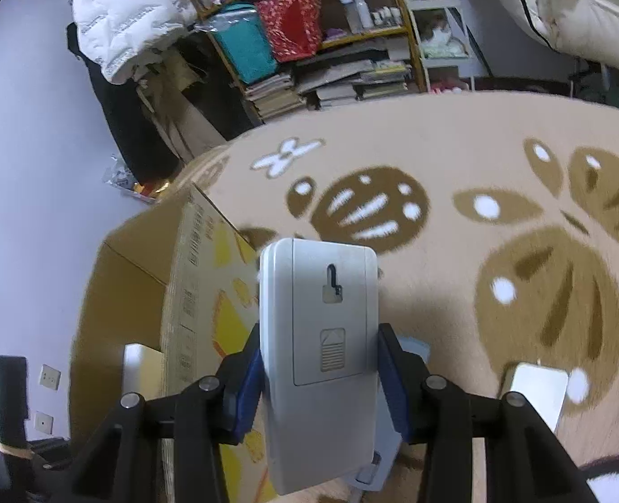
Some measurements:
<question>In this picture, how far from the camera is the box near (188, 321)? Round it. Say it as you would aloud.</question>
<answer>Six inches</answer>
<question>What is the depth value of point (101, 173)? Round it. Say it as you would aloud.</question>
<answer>Thirty-five inches</answer>
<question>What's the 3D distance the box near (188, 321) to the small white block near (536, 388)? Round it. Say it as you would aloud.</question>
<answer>Nine inches</answer>
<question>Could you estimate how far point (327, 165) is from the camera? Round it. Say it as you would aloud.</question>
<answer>Thirteen inches</answer>
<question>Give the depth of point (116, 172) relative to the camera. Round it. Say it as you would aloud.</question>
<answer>Thirty-six inches</answer>
